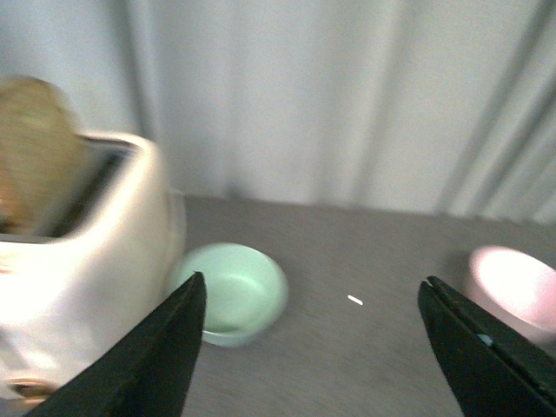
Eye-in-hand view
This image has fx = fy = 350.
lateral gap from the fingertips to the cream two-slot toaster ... left: 138 mm
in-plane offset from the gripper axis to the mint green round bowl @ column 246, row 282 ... left: 47 mm and down: 217 mm
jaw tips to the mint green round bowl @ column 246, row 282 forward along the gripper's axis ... 249 mm
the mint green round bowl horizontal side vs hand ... left
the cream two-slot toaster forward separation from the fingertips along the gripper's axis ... 101 mm
